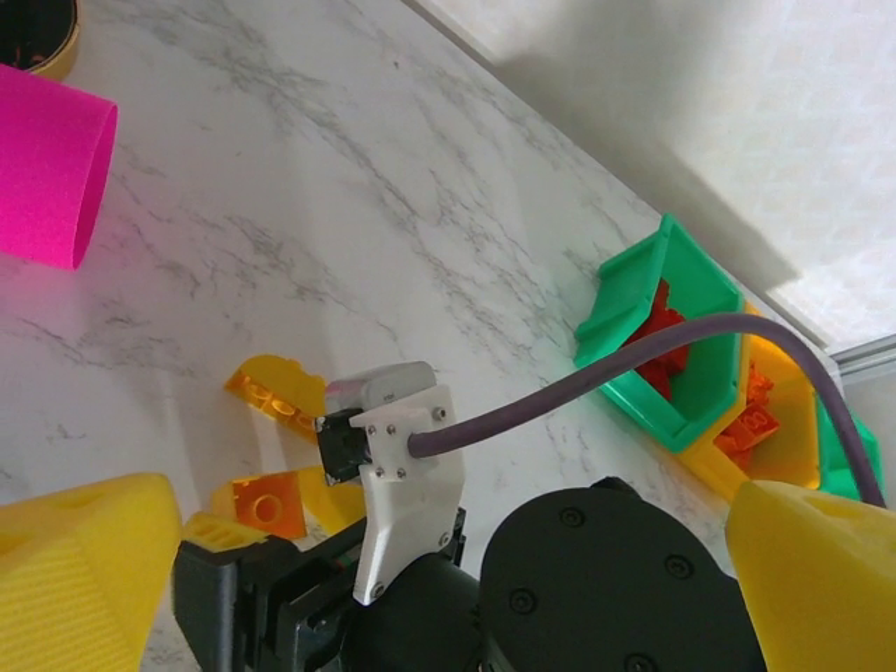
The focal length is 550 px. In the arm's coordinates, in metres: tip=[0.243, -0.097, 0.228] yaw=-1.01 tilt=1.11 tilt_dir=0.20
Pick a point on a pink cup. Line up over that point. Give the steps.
Pink cup: at (58, 129)
Where the gripper would land: (232, 556)
Gap right in the picture ~ -0.097 m
Gap up in the picture ~ 0.159 m
Picture right, in the arm's axes = (cos(yaw), sin(yaw)) = (cos(-1.01), sin(-1.01)) = (0.532, -0.847)
Picture up, in the arm's axes = (-sin(yaw), cos(yaw)) = (0.847, 0.532)
Move = gap right * picture right + gap up * picture up = -0.097 * (0.532, -0.847) + 0.159 * (0.847, 0.532) = (0.083, 0.167) m
Target = tip + move = (0.243, -0.097) + (0.083, 0.167) = (0.326, 0.070) m
Length of the move = sqrt(0.083**2 + 0.167**2) = 0.186 m
Lined up to begin with (within 0.02 m)? 0.186 >= 0.02, so no
